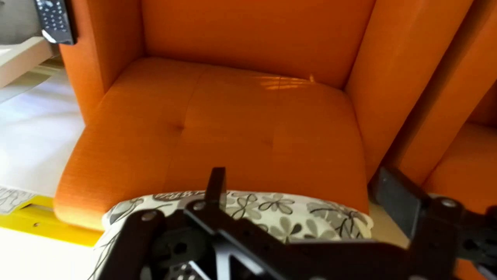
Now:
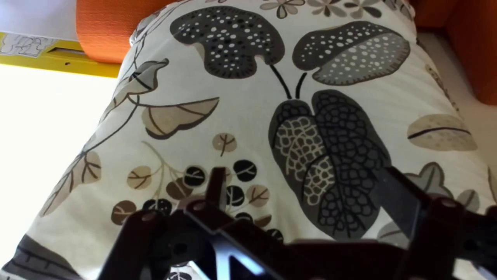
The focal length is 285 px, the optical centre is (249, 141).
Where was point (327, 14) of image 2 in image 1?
hidden
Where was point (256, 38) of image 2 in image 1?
out of view
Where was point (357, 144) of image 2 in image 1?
out of view
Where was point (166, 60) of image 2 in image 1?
out of view
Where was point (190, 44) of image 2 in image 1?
out of view
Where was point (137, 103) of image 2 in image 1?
out of view
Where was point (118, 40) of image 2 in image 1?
[92, 212]
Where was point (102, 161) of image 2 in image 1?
out of view
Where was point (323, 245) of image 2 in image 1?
on the gripper
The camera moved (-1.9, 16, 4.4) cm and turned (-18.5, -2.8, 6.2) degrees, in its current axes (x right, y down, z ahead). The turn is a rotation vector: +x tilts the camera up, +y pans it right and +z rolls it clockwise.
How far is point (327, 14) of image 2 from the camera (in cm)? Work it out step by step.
Same point in image 1: hidden, so can't triangulate
Depth by eye ~ 32.9 cm
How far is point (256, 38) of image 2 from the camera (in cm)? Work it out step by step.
Same point in image 1: out of view, so can't triangulate
Depth by eye ~ 30.9 cm
